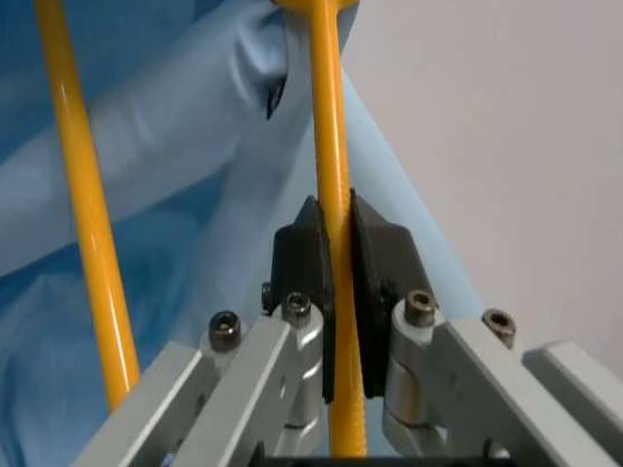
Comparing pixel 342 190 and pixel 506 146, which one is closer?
pixel 342 190

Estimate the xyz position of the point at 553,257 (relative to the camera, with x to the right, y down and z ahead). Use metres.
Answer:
(0.348, 0.026, 0.523)

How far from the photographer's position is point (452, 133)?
1.723 feet

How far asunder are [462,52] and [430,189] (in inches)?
5.90

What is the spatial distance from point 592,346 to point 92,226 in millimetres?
642

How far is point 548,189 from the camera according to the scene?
512 mm

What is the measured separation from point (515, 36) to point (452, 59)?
84mm

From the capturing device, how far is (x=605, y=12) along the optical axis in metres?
0.473

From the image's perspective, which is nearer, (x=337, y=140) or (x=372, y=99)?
(x=337, y=140)

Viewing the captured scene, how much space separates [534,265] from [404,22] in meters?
0.324

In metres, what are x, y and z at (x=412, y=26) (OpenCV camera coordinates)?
(0.145, -0.223, 0.515)

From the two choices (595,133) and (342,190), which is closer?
(342,190)

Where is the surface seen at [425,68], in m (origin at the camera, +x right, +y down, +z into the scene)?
(0.165, -0.179, 0.519)

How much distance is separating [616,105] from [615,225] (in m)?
0.122

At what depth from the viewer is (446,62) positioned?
0.514m

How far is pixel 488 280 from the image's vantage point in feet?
1.778

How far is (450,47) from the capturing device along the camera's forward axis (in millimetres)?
510

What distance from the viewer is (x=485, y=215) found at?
1.746 ft

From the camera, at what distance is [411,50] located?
0.519 metres

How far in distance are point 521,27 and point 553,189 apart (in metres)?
0.174

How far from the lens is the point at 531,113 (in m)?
0.503
